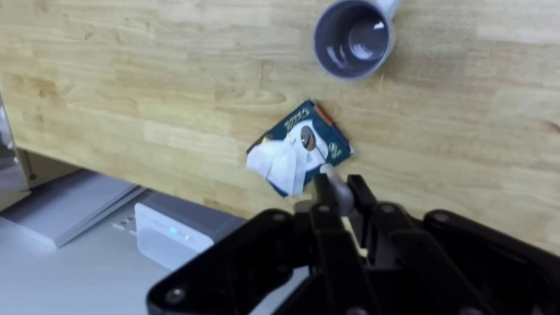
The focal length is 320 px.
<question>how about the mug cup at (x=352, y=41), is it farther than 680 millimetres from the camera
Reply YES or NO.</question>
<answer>NO</answer>
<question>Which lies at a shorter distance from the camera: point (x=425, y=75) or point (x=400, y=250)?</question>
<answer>Going with point (x=400, y=250).</answer>
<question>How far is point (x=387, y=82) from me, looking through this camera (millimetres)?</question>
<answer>About 463 millimetres from the camera.</answer>
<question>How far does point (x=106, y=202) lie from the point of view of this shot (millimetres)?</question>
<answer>I'd say 1600 millimetres.</answer>
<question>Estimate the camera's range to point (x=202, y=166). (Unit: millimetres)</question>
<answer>About 676 millimetres.</answer>
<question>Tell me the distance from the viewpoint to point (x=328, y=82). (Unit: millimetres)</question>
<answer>About 500 millimetres.</answer>
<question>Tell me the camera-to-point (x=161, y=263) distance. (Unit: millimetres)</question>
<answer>Its depth is about 1236 millimetres.</answer>
